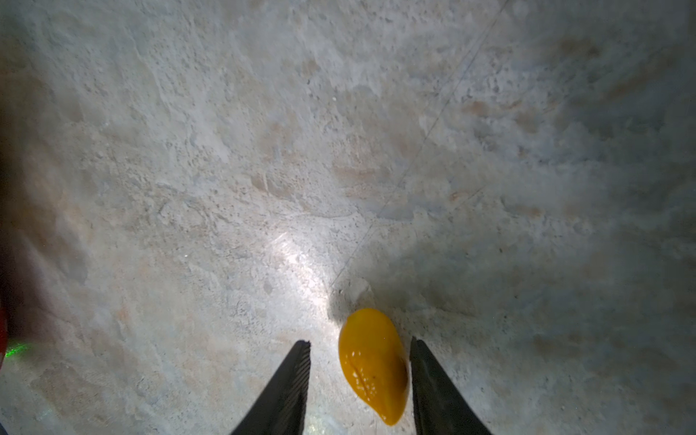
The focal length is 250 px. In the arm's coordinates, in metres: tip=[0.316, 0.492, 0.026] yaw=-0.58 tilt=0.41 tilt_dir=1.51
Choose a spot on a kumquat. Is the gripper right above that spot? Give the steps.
Kumquat: at (371, 361)
Where the gripper would land: (355, 353)
Error right in the picture: about 0.007 m
Error up in the picture: about 0.001 m
Picture right, in the arm's axes = (cos(yaw), sin(yaw)) = (cos(-0.58), sin(-0.58)) = (0.836, -0.548)
Picture up, in the arm's axes = (-sin(yaw), cos(yaw)) = (0.548, 0.836)
Move = error right * picture right + error up * picture up = 0.007 * (0.836, -0.548) + 0.001 * (0.548, 0.836) = (0.006, -0.003) m
New position = tip + move = (0.316, 0.492) + (0.006, -0.003) = (0.322, 0.489) m
Distance to move = sqrt(0.006^2 + (-0.003)^2) = 0.007 m
Lined up (within 0.02 m)? 0.007 < 0.02, so yes
